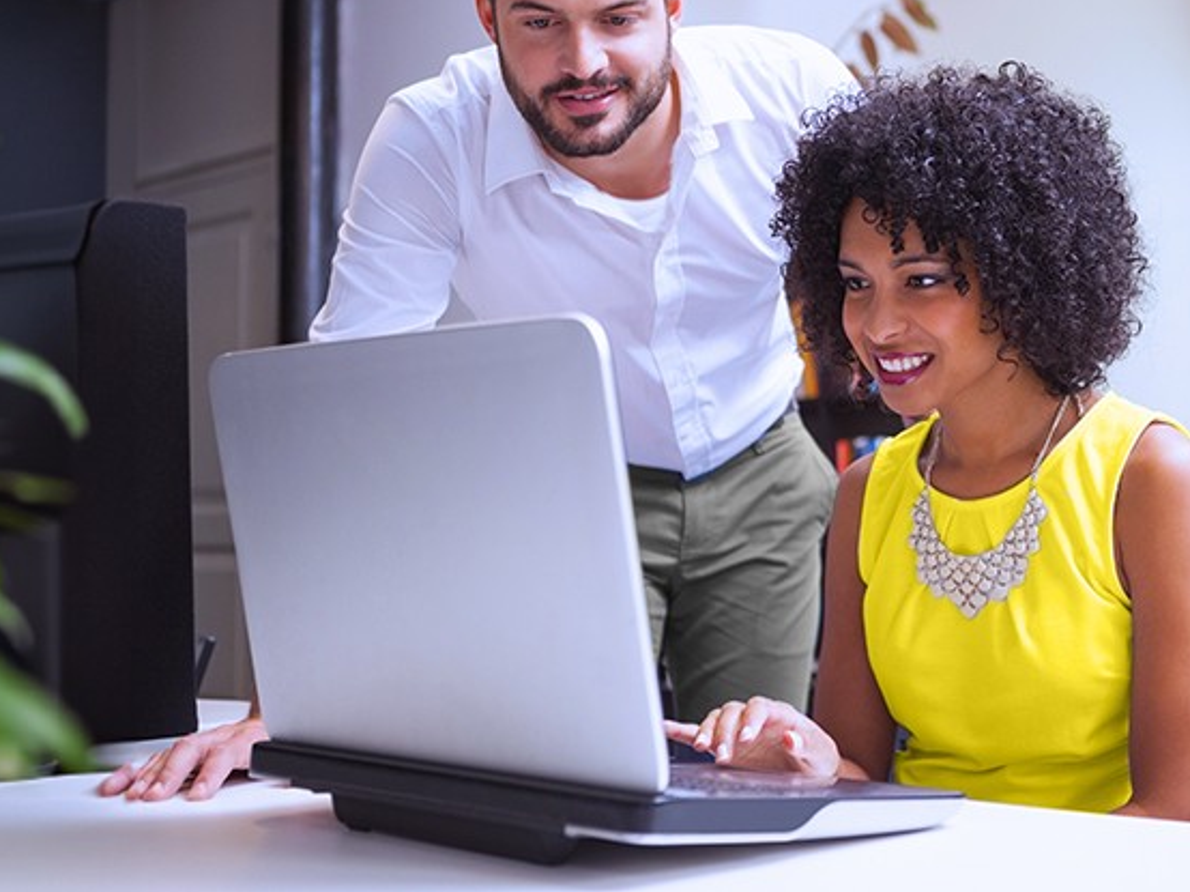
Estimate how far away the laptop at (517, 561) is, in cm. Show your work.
Edges: (216, 364), (959, 806)
Actual size: about 42.8 cm
Apparent size = sqrt((959 - 216)^2 + (806 - 364)^2) = 865 px
Focal length: about 1820 px
Distance from the camera = focal length * actual size / apparent size = 1820 * 42.8 / 865 = 90.1 cm
